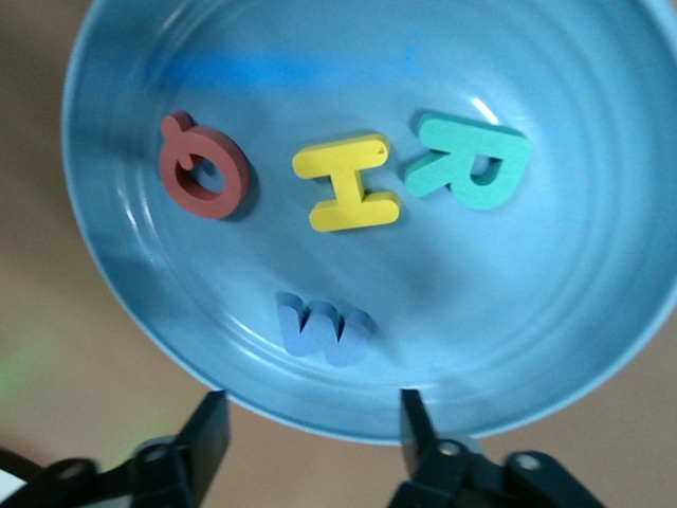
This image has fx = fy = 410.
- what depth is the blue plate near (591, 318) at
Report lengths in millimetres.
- I'd estimate 139 mm.
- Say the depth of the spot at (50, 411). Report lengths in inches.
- It's 10.8 in away.
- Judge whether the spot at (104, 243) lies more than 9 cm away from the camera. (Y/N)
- Y
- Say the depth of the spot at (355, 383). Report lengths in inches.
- 7.3 in from the camera.
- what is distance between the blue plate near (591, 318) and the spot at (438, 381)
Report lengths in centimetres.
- I'd say 6.6 cm.
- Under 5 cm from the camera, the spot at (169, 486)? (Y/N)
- N
